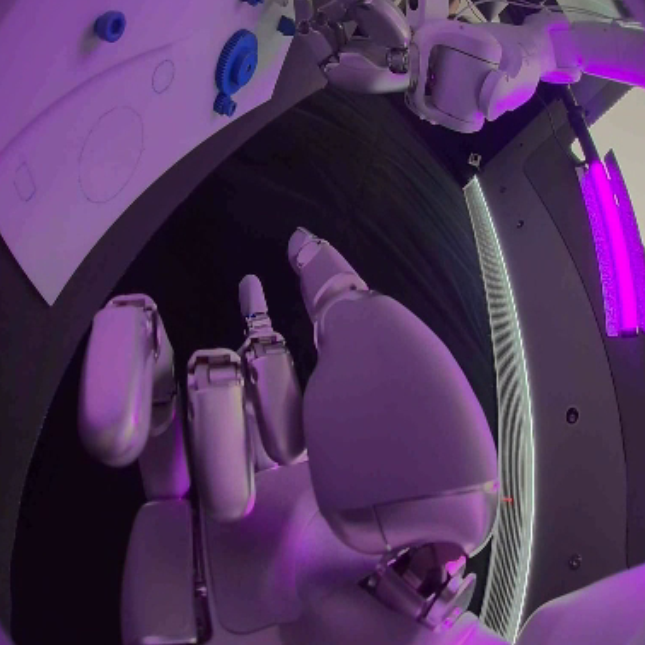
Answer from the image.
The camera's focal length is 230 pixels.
[request] checking depth order, point (453, 255) or point (168, 169) nearer the camera?
[A] point (453, 255) [B] point (168, 169)
[reply] B
[request] Distance from camera: which is greater, point (137, 207) or point (429, 133)?
[A] point (429, 133) [B] point (137, 207)
[reply] A
[request] Report the depth value at point (309, 110).
[A] 1102 millimetres [B] 520 millimetres [C] 245 millimetres [D] 116 millimetres
[reply] A
